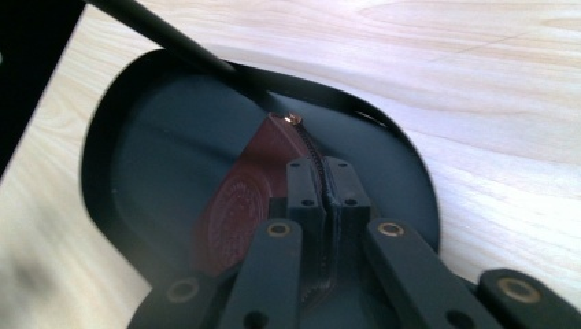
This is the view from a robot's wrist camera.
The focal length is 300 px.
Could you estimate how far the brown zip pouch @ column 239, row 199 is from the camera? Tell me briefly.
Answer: Approximately 0.168m.
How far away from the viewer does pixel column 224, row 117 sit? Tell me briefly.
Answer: Roughly 0.225m.
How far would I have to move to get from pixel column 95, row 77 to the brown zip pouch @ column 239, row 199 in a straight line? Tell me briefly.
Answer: Just about 0.288m.
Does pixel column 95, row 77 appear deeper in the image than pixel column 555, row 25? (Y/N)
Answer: Y
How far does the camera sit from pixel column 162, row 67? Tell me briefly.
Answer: Pixel column 162, row 67 sits about 0.259m away.
